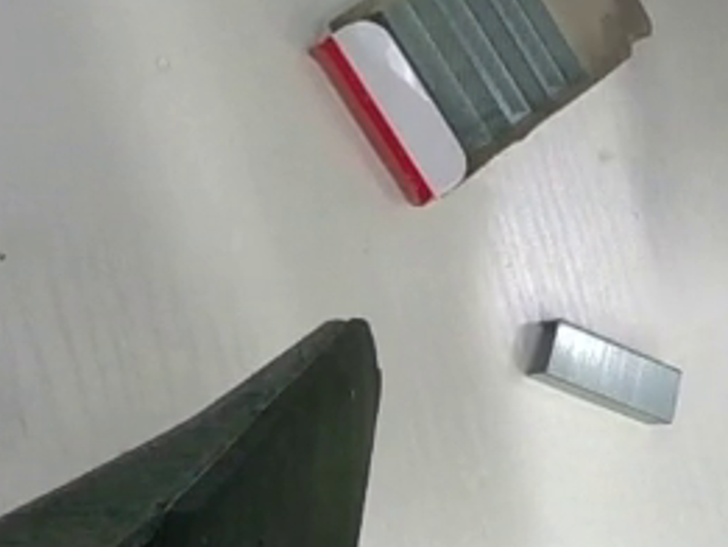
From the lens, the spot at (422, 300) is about 24.9 centimeters away.
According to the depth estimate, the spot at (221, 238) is 23.2 centimeters from the camera.
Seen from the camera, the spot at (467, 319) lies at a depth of 25.3 centimeters.
